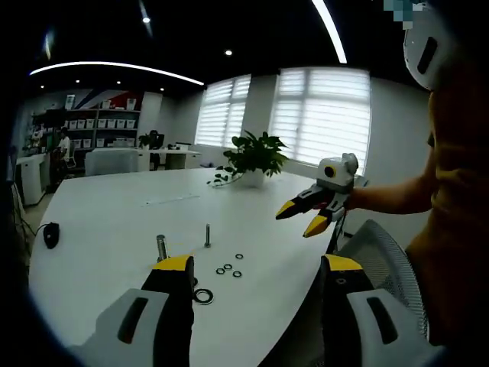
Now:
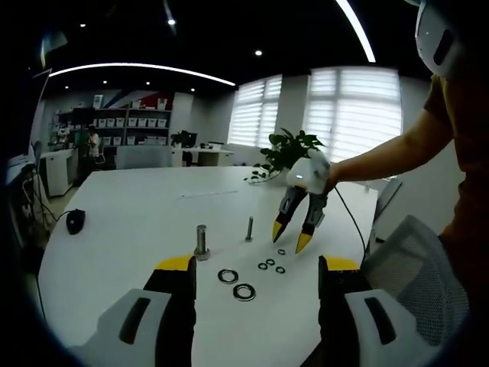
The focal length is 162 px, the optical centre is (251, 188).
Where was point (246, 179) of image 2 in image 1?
[209, 182]
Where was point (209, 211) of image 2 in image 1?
[172, 218]
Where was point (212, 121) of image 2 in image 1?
[180, 121]
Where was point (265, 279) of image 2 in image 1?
[223, 283]
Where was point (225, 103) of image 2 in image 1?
[193, 103]
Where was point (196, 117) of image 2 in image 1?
[164, 117]
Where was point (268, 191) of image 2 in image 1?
[230, 194]
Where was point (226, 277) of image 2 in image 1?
hidden
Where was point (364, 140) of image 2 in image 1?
[332, 139]
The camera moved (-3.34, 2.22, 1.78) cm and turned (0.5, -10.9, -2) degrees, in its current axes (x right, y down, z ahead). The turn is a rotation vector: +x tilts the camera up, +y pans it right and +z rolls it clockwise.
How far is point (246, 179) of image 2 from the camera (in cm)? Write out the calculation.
Match in image 1: (209, 182)
Lens distortion: small
Corrected for the turn = (209, 182) rotated by (-0.5, 10.9, 2) degrees = (241, 183)
Parallax in x = 241 - 246 = -5 px, too small to triangulate
Depth ≈ 103.0 cm
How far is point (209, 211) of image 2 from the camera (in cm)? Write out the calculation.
Match in image 1: (172, 218)
Lens distortion: too large to triangulate
Depth ≈ 49.4 cm
